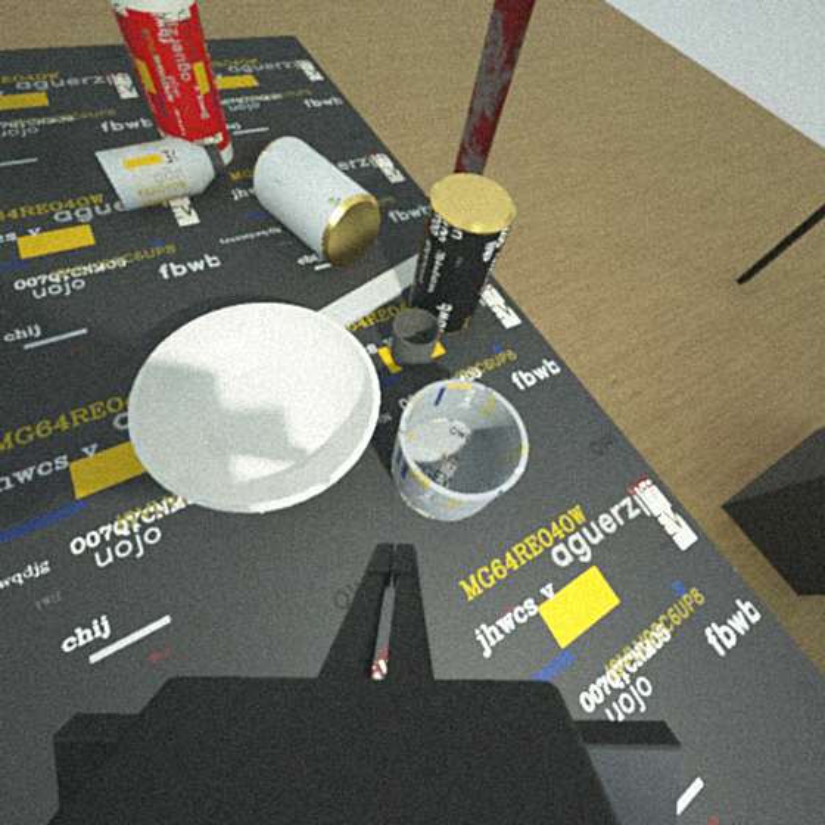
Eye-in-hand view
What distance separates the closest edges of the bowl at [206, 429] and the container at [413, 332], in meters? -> 0.036
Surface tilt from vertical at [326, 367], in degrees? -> 53
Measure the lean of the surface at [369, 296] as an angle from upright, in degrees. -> 90
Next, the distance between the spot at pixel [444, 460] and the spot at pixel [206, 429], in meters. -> 0.184
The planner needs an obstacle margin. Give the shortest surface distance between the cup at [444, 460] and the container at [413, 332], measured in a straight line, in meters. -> 0.050
